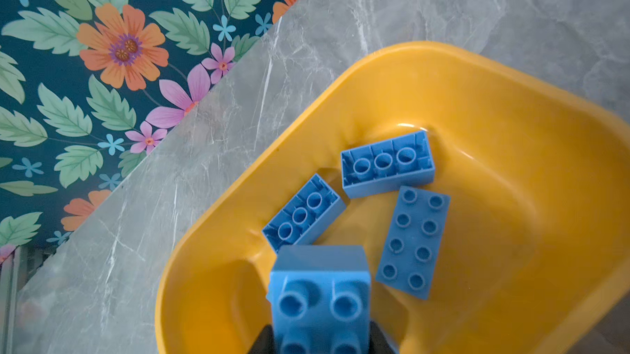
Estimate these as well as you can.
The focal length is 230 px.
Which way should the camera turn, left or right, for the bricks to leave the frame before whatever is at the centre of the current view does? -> left
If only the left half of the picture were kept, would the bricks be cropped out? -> yes
